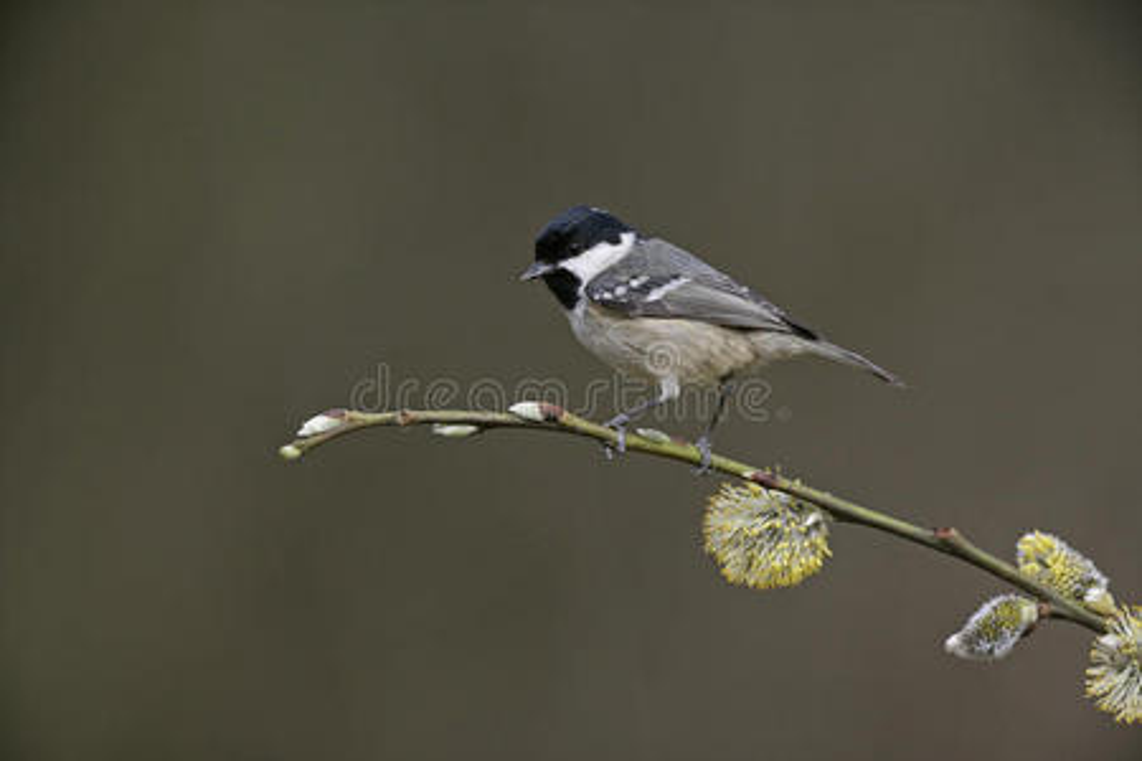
Need the farther of the point at (x=808, y=536) and the bird at (x=668, y=313) from the camera. The bird at (x=668, y=313)
How far off is the point at (x=991, y=622) from the point at (x=673, y=295) in centimetres? Round it. Don't use digits. Fifteen centimetres
Is the camera closer to the point at (x=638, y=287) than to the point at (x=991, y=622)? Yes or no? No
Is the gap between the camera and the point at (x=673, y=295) smaller than 16 centimetres? Yes or no? No
how far the bird at (x=668, y=313) from the point at (x=808, y=536)
Use centimetres. Round it. Don't use digits. Twelve centimetres
